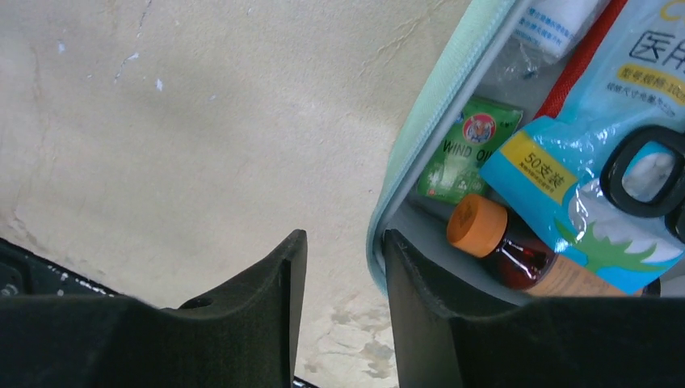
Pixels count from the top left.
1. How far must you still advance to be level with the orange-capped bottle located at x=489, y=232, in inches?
0.4
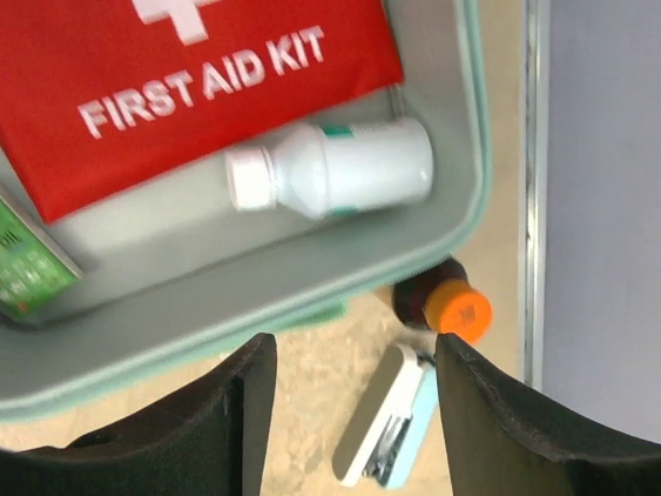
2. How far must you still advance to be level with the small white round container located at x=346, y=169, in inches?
4.5
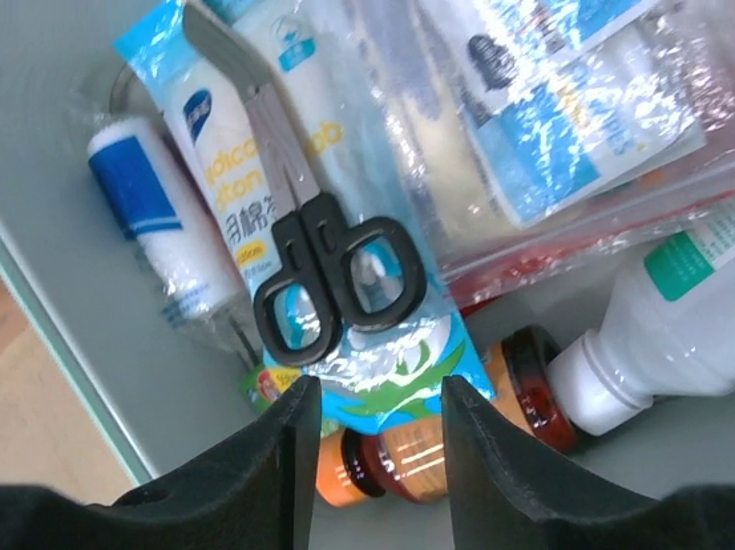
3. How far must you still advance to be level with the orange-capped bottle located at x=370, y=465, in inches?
0.4
